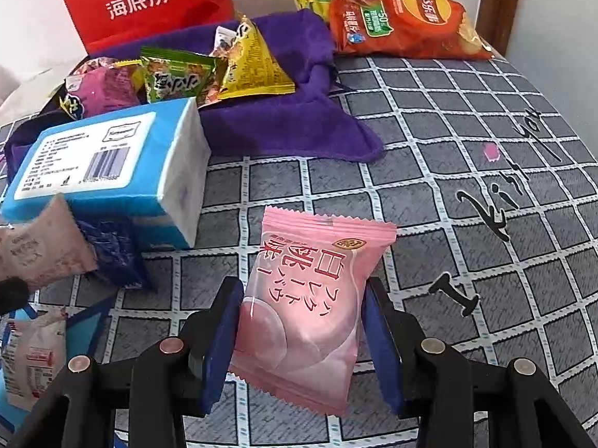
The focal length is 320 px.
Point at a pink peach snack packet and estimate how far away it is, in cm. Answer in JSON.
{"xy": [294, 352], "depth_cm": 9.8}
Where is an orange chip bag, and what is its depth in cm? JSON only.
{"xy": [394, 21], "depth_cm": 29.9}
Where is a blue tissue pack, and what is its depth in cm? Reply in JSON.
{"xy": [136, 163], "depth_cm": 16.1}
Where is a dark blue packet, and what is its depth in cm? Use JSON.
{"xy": [121, 266], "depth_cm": 15.8}
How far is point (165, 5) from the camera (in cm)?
32.7
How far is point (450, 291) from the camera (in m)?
0.161
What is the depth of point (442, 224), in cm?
18.7
